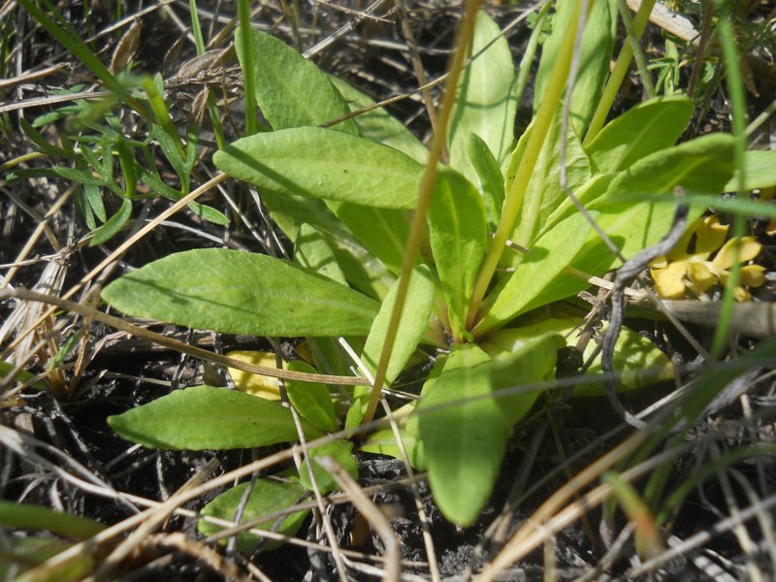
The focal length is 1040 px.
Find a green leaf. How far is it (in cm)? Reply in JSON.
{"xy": [242, 295], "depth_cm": 20.6}
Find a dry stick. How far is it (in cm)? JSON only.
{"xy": [620, 306], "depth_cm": 18.7}
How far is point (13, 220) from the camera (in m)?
0.247
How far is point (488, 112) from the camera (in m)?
0.249
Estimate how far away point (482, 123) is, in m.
0.249
